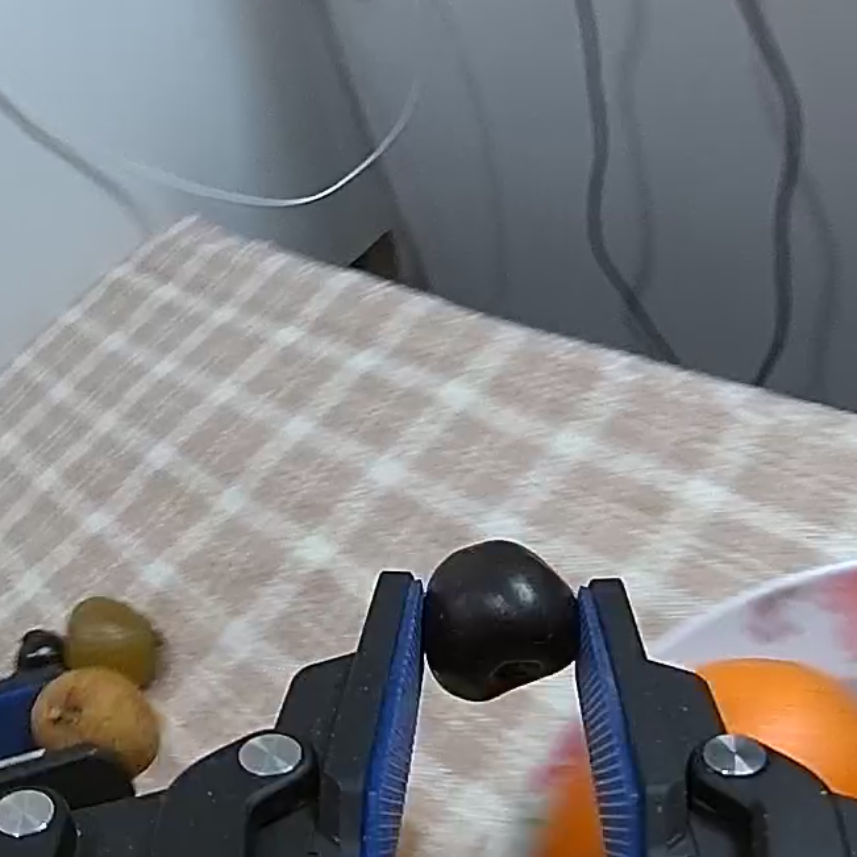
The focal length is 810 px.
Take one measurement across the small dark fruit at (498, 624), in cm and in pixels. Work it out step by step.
Actual span ≈ 2.3 cm
Opposite edges: (466, 546), (523, 685)
Span in pixels = sqrt((523 - 466)^2 + (685 - 546)^2) = 150 px
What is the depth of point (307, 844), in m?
0.069
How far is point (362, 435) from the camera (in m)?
0.293
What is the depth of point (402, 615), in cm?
10.7
